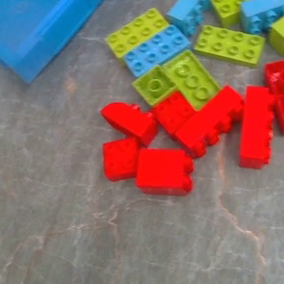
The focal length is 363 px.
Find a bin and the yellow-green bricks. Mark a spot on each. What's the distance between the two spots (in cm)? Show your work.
Bin: pixel (44, 51), depth ≈ 36.9 cm
Yellow-green bricks: pixel (228, 44), depth ≈ 35.9 cm
Gap in the image plane ≈ 18.6 cm
Depth gap = 36.9 - 35.9 = 1.0 cm
Straight-line distance = √(gap in the image plane² + depth gap²) = √(18.6² + 1.0²) = 18.6 cm
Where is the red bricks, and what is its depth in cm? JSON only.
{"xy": [210, 124], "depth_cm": 30.2}
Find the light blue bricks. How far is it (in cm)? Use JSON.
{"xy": [256, 2], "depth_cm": 34.8}
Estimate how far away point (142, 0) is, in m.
0.423
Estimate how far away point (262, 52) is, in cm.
35.8
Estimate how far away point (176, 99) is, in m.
0.332
